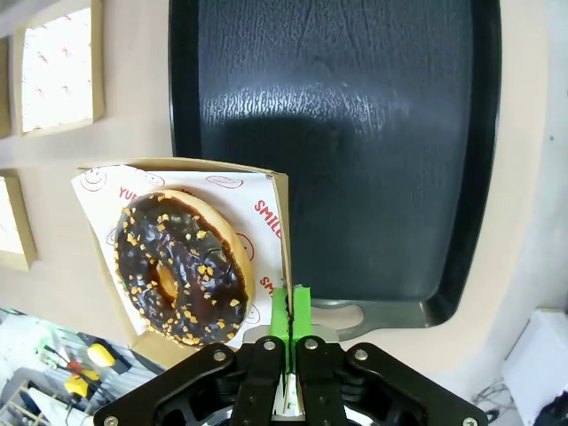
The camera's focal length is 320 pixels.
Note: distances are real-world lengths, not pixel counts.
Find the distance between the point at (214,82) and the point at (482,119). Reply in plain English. Close to 24.4 cm.
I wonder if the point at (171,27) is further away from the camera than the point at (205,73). no
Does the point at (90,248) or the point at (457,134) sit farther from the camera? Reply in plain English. The point at (90,248) is the more distant one.
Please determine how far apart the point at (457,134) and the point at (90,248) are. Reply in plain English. Just about 43.8 cm.
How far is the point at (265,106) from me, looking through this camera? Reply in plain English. The camera is 27.1 cm from the point at (265,106).
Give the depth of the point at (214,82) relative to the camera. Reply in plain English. The point at (214,82) sits about 26.7 cm away.
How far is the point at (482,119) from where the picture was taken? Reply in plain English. The depth is 24.3 cm.
